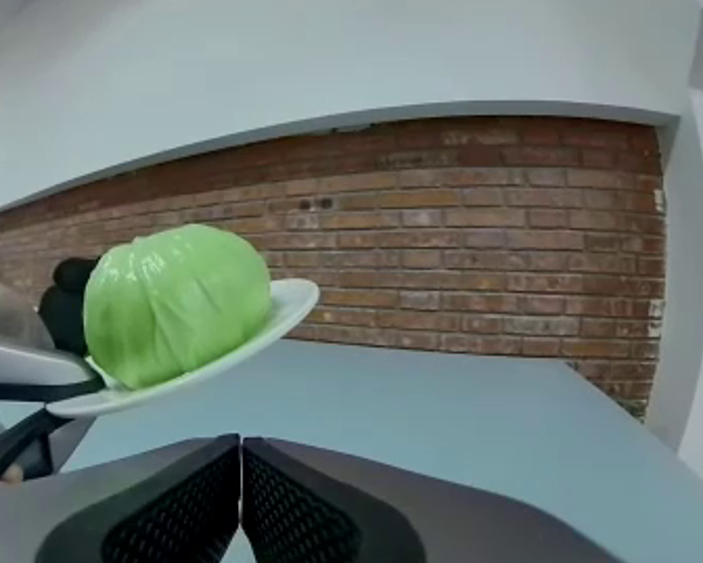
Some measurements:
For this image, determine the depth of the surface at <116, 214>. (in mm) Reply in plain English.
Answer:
From where the picture was taken, the surface at <116, 214> is about 1104 millimetres away.
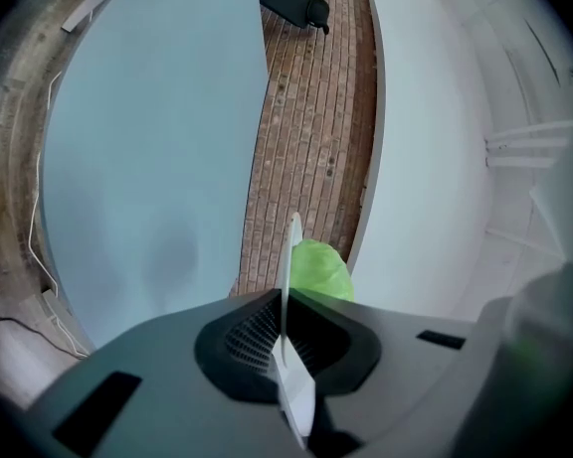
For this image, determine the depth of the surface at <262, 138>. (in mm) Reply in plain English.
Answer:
From where the picture was taken, the surface at <262, 138> is about 714 millimetres away.
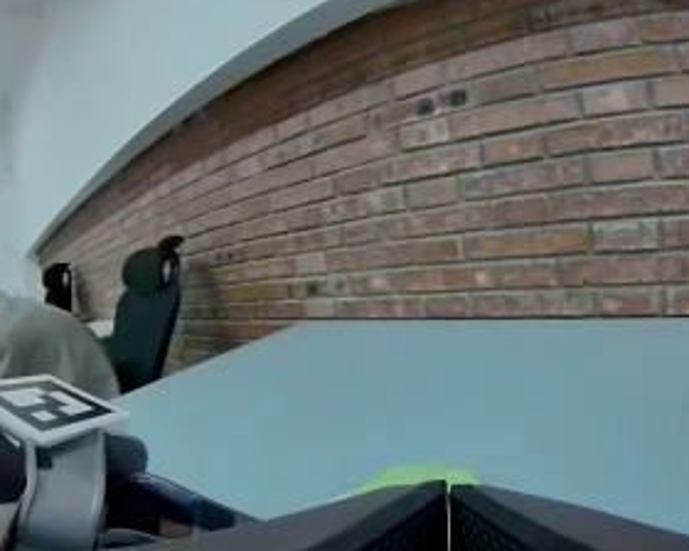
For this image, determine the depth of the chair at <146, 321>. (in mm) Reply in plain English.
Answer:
From where the picture was taken, the chair at <146, 321> is about 1097 millimetres away.
